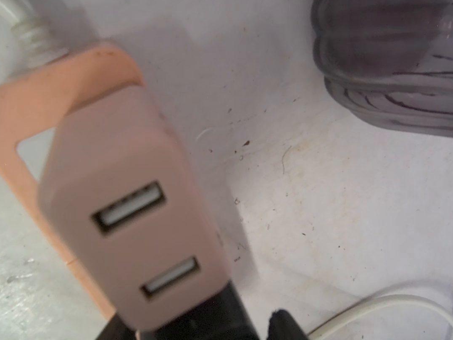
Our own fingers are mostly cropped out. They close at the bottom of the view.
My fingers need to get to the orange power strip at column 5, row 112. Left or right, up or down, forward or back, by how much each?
5.2 cm left, 6.6 cm up, 1.0 cm forward
